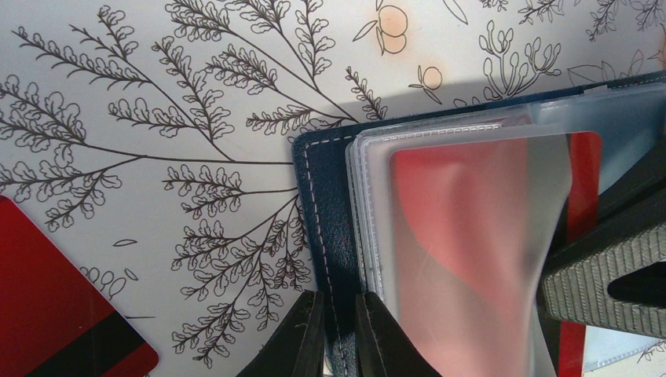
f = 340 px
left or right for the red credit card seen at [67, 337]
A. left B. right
A.
